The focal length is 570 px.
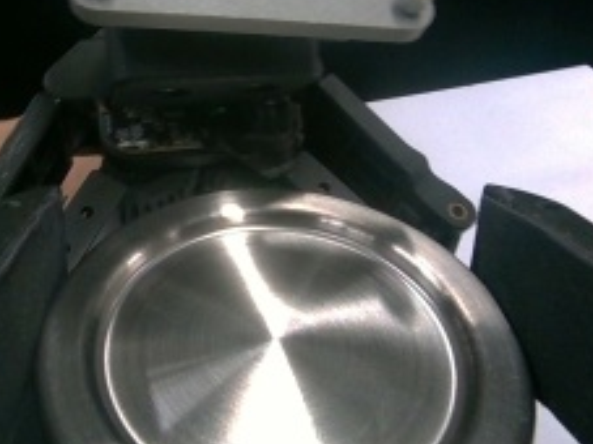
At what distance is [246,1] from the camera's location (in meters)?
0.086

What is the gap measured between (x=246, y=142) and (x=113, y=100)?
31mm

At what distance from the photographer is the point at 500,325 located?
0.082 m

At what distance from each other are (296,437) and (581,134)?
520mm

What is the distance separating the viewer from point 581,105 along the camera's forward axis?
554 mm

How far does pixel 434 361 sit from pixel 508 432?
11 mm

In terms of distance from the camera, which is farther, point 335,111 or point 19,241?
point 335,111

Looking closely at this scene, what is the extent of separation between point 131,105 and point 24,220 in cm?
4.9

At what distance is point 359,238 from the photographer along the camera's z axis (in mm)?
88

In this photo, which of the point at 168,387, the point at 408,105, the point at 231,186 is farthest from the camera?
the point at 408,105

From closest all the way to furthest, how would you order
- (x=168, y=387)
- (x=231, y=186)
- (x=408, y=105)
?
(x=168, y=387) < (x=231, y=186) < (x=408, y=105)

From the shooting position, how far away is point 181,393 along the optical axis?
7.0 centimetres

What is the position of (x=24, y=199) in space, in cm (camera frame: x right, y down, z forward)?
(-4.1, -0.3, 8.1)

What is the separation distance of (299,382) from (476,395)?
0.022m

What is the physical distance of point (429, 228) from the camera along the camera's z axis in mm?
146

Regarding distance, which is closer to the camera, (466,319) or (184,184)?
(466,319)

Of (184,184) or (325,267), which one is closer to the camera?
(325,267)

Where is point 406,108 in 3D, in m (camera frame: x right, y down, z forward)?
(0.101, -0.108, 0.551)

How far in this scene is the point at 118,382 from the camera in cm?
6.9

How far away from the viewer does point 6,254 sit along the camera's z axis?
0.221 feet

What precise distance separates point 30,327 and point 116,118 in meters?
0.060

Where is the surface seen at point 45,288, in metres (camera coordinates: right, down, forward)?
(-0.036, 0.010, 0.078)

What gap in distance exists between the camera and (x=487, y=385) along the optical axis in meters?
0.076
